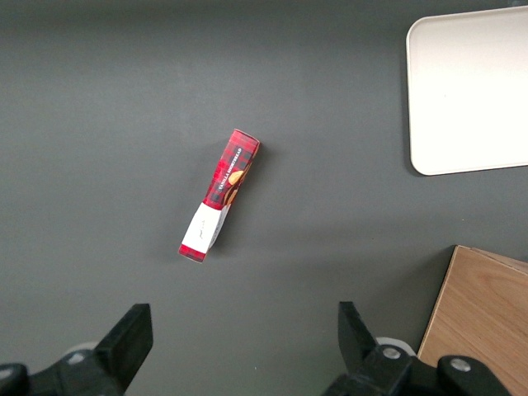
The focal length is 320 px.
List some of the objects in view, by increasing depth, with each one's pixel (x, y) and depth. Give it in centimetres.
red snack box: [238, 156], 46.4 cm
wooden box: [480, 312], 50.1 cm
white tray: [468, 73], 55.0 cm

